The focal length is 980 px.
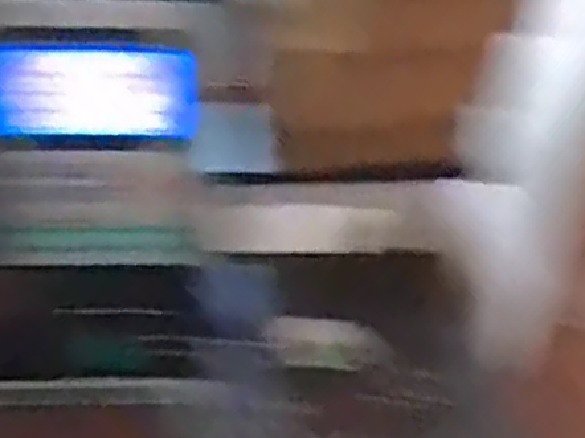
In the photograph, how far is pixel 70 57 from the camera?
485mm

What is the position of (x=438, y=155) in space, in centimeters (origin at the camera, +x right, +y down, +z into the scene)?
(14.5, -6.2, 97.9)

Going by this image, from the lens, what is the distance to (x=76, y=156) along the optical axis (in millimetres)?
505

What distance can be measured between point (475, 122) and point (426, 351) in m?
0.232

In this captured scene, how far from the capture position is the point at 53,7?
469mm

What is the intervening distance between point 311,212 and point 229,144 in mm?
148

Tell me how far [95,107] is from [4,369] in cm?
17.5

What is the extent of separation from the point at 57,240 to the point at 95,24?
4.87 inches

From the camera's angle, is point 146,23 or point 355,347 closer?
point 146,23

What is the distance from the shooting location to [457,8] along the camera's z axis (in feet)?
2.818

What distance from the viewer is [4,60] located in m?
0.476

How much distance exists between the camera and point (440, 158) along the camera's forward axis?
3.194 ft

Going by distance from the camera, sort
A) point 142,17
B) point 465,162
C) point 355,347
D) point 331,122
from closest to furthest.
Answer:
point 142,17 < point 355,347 < point 331,122 < point 465,162

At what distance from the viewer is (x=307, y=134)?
0.882m

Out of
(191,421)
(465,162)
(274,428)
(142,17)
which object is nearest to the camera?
(142,17)

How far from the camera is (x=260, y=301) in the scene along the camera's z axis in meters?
0.830

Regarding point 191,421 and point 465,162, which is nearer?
point 191,421

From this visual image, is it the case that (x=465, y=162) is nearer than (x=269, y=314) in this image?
No

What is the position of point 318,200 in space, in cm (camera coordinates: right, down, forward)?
(2.5, -1.7, 95.3)

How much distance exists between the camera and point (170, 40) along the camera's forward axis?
19.43 inches

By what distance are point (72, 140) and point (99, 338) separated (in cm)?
13.5

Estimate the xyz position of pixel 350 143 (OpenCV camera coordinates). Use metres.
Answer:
(0.053, -0.069, 0.913)

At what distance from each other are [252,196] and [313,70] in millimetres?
140
